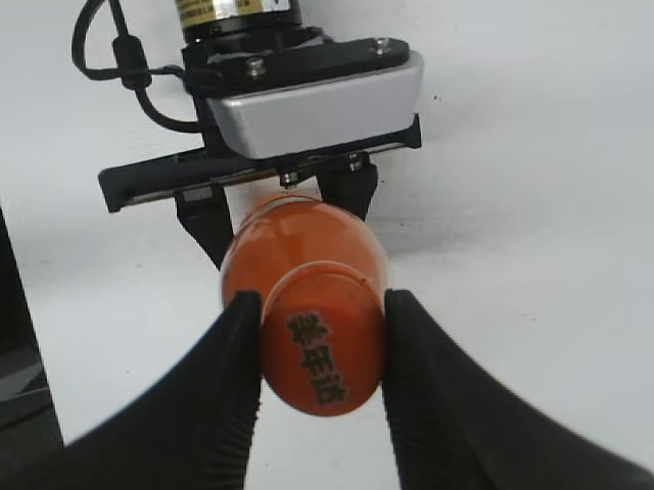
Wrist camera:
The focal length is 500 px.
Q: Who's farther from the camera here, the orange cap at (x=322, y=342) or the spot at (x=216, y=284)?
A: the spot at (x=216, y=284)
